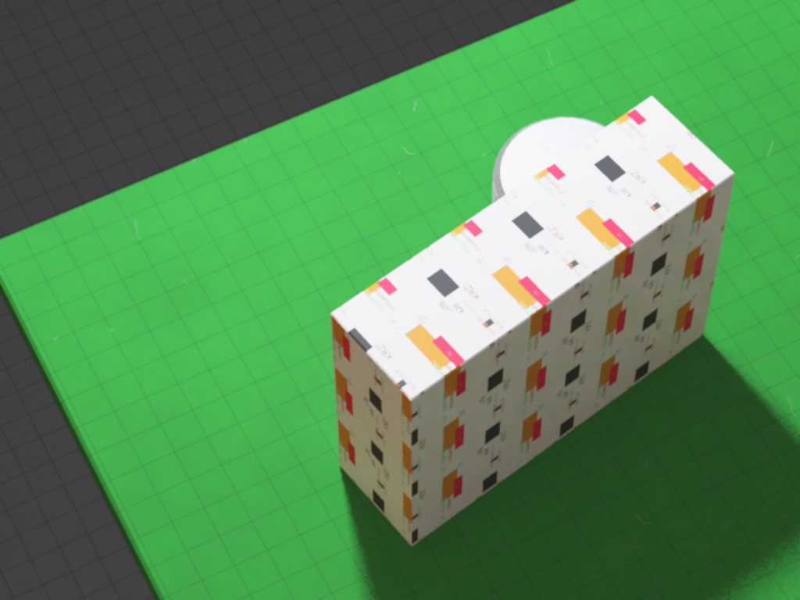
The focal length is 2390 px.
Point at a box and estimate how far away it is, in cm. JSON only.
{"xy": [527, 318], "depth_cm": 116.5}
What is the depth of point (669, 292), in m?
1.26
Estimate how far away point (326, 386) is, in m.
1.33
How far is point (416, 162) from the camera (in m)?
1.41
